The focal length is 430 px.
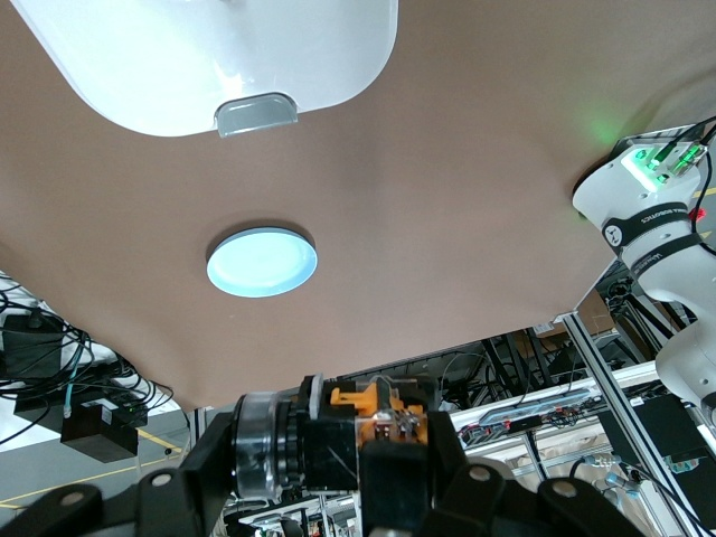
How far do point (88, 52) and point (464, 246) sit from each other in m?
0.723

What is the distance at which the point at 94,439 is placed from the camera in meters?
0.974

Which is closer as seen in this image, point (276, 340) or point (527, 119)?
point (527, 119)

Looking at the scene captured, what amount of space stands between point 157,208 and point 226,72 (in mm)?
353

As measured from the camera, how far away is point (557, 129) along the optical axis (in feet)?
2.193

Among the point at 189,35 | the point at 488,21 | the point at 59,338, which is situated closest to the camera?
the point at 189,35

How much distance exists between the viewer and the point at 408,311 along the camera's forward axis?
1.066 m

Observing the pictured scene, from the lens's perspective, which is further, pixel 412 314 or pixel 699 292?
pixel 412 314

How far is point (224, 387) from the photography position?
1176 millimetres

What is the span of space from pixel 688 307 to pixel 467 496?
2.280 feet

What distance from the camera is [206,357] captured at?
101.0cm

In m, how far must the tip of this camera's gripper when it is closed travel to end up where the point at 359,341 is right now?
0.986

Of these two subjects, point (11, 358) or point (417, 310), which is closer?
point (11, 358)

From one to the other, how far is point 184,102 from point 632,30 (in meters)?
0.567

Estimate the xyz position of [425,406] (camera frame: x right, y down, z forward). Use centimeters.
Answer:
(2.2, 4.7, 14.8)

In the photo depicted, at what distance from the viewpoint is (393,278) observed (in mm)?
915

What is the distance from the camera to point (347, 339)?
3.658ft

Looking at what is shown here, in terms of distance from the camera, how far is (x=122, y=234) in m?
0.630

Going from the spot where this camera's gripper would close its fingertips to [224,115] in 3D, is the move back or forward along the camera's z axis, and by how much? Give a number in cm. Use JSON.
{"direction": "forward", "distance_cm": 17.8}

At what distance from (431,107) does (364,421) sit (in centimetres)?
52.2

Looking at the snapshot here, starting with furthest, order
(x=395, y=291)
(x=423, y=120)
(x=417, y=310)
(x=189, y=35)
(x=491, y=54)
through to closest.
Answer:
(x=417, y=310)
(x=395, y=291)
(x=423, y=120)
(x=491, y=54)
(x=189, y=35)

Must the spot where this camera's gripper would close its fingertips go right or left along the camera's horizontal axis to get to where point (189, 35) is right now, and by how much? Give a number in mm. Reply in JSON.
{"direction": "left", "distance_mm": 104}

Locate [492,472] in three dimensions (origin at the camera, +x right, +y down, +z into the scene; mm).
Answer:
(34, 52, 111)

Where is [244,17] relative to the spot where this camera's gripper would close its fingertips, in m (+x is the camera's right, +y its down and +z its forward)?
(-0.067, -0.228, 0.122)

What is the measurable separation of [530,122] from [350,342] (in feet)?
2.292

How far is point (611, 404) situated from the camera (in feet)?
4.240

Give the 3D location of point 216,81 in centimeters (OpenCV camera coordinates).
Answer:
(-10.6, -14.0, 31.8)
